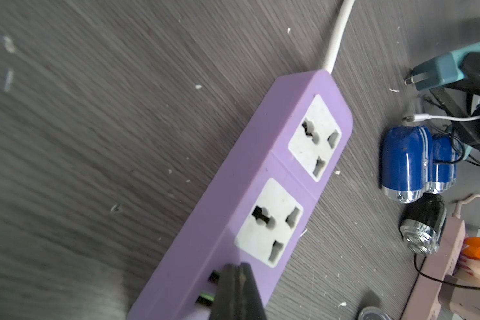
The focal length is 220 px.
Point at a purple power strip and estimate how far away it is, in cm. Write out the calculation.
Location: (260, 159)
Edge pixels: (202, 195), (292, 252)
Size in pixels = √((292 − 202)² + (252 − 195)²) = 107 px
True size ≈ 5.1 cm
Distance from the camera = focal length × true size ÷ size in pixels = 220 × 5.1 ÷ 107 = 10.5 cm
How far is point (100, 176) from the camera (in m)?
0.089
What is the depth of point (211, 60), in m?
0.110
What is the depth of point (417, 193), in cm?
21.1
